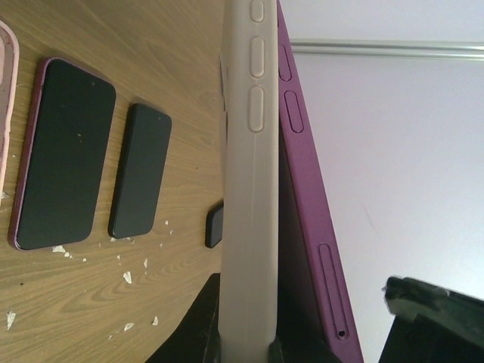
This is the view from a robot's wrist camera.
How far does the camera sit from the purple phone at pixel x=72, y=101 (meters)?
0.232 metres.

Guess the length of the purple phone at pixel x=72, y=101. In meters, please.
0.144 metres.

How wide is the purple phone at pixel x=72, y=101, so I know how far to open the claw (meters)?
0.068 metres.

